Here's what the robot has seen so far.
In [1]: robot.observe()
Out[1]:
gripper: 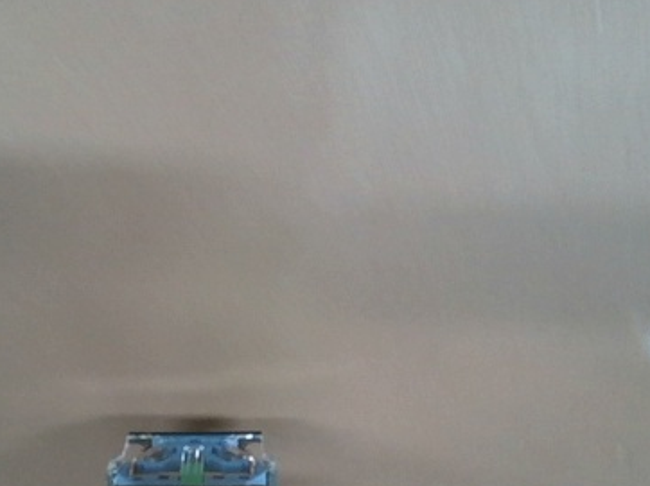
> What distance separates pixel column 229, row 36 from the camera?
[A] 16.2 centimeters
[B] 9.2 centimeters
A
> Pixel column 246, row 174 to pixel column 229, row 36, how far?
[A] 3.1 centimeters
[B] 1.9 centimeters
A
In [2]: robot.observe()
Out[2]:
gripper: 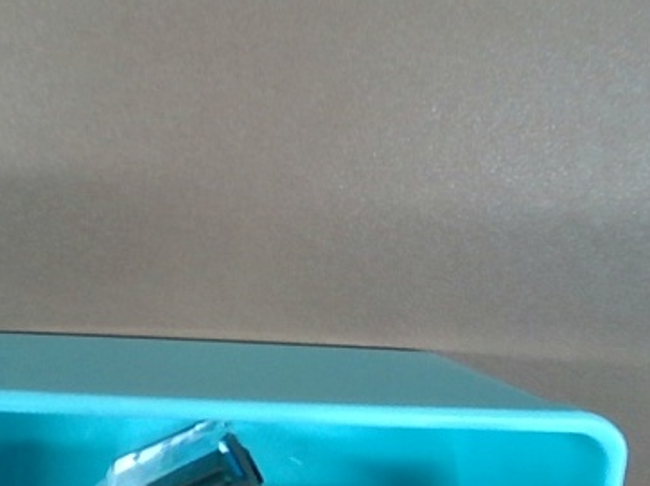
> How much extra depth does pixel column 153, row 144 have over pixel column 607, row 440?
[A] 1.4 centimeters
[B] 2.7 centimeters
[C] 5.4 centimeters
C
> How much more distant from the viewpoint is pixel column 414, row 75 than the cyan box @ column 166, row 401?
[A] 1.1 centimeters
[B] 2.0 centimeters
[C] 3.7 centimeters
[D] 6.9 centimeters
D
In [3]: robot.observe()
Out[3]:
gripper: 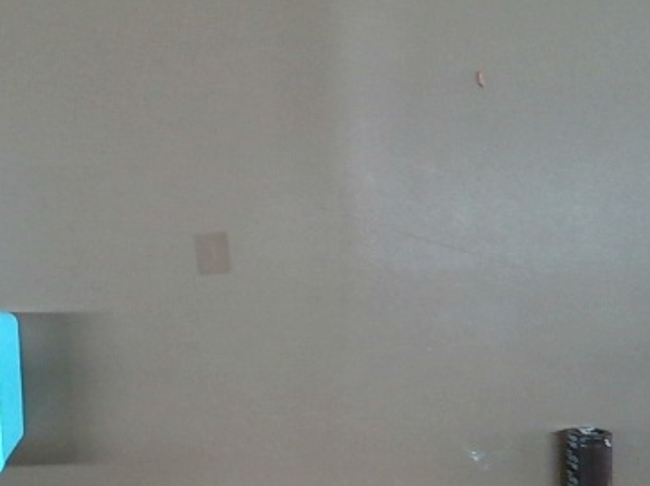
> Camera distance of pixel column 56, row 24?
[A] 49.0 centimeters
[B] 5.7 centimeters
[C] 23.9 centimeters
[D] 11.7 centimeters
A
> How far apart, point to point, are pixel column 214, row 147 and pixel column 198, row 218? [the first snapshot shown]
1.7 centimeters
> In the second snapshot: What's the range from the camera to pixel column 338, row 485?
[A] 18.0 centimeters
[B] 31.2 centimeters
A
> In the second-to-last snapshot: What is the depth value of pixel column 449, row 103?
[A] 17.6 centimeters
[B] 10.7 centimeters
A
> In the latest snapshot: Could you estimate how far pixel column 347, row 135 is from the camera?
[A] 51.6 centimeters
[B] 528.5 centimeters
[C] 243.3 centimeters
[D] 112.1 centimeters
A
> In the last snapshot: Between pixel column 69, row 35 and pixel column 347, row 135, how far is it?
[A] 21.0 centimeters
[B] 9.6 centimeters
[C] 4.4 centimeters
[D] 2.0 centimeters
A
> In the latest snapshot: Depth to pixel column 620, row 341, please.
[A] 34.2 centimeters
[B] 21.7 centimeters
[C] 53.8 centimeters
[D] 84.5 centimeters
C
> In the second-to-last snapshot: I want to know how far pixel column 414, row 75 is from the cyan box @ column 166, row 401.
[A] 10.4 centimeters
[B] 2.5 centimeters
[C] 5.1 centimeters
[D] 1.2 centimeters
A
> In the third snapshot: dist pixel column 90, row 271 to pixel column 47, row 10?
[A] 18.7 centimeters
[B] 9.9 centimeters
A
